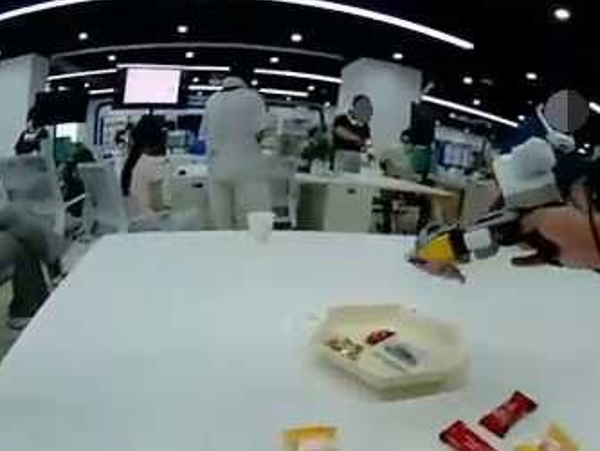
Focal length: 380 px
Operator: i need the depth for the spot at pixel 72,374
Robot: 429 mm
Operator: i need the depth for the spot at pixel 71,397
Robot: 379 mm
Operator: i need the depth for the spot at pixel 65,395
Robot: 381 mm
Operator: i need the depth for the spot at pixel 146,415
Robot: 365 mm
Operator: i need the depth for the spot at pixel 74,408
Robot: 360 mm
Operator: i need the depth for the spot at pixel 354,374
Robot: 447 mm
